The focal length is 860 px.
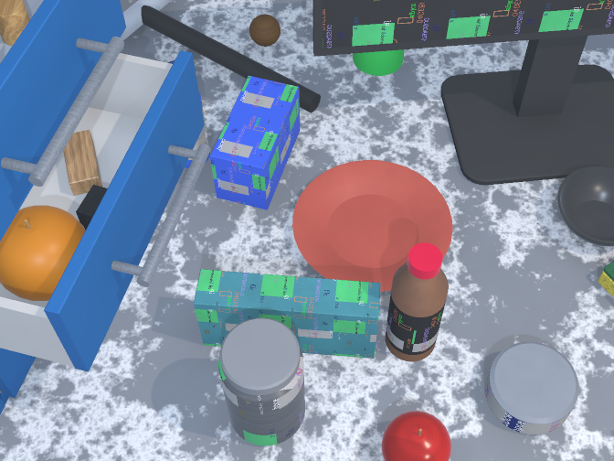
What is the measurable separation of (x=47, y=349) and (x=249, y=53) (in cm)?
52.9

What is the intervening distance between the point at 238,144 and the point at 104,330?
0.275 m

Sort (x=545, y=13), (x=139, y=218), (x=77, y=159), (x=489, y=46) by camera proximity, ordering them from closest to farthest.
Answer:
(x=139, y=218), (x=77, y=159), (x=545, y=13), (x=489, y=46)

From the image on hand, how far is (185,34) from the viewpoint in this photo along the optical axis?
1.096 metres

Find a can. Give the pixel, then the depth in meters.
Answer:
(532, 388), 0.806 meters

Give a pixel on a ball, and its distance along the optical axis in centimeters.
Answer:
[264,30], 108.5 centimeters

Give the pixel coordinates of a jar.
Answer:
[263, 380]

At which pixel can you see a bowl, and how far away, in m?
(605, 206), 0.962 m

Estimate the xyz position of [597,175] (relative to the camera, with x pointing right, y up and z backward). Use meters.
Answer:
(0.326, 0.062, -0.960)

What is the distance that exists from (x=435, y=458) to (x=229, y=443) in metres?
0.196

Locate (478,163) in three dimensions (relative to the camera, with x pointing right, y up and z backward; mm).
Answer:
(198, 78, -992)

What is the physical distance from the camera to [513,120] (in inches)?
40.49

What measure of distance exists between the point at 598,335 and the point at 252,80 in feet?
1.526

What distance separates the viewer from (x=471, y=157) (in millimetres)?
996

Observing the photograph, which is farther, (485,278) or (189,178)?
(485,278)

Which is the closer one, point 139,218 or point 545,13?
point 139,218

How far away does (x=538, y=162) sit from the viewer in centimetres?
99.2

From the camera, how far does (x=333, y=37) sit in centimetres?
88.3

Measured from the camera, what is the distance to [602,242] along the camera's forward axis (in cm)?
90.0

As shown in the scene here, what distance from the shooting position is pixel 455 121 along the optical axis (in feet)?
3.374

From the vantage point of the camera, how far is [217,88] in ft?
3.530
